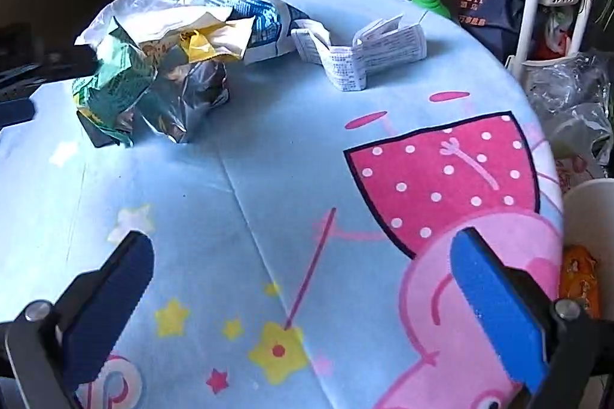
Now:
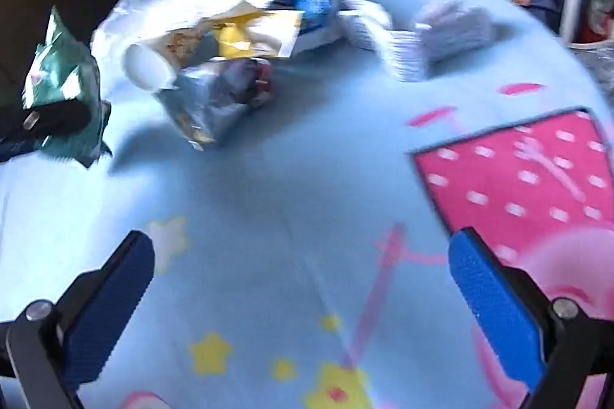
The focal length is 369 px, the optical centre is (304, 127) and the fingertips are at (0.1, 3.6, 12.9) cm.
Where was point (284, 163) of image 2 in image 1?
[238, 157]
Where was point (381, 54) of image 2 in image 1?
[325, 67]
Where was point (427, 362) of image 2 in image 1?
[356, 323]
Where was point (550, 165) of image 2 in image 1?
[471, 160]
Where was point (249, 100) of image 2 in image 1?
[213, 98]
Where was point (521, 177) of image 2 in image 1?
[444, 170]
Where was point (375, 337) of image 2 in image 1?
[311, 302]
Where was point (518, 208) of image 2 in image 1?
[438, 196]
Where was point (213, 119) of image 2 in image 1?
[185, 114]
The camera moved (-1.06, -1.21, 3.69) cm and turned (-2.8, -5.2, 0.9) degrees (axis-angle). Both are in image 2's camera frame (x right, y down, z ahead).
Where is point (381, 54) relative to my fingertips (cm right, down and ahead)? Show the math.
Same point in image 1: (325, 67)
Lens distortion: small
Corrected for the turn = (325, 67) rotated by (2.8, 5.2, -0.9) degrees = (358, 47)
Disparity in x = 358 − 381 = -23 px
Pixels from centre = 358 − 304 = 54 px
Depth = (focal length × move right − pixels from centre × move ahead) / disparity = (369 × (-1.06) − 54 × 3.69) / (-23) = (-391.14 − 199.26) / (-23) = -590.4 / (-23) = 25.7 cm
Right of the camera ≈ 5.6 cm
Down from the camera ≈ -5.3 cm
From the fingertips = (right, down, depth) − fingertips = (5.6, -5.3, 25.7) − (0.1, 3.6, 12.9) = (5.5, -8.9, 12.8) cm
Between the fingers? no
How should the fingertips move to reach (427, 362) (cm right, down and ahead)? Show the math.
Same point in image 1: (356, 323)
Lens distortion: too large to triangulate
Estimated depth ≈ 12.8 cm
Right of the camera ≈ 5.3 cm
Down from the camera ≈ 10.0 cm
From the fingertips = (right, down, depth) − fingertips = (5.3, 10.0, 12.8) − (0.1, 3.6, 12.9) = (5.2, 6.4, -0.1) cm
Between the fingers? no
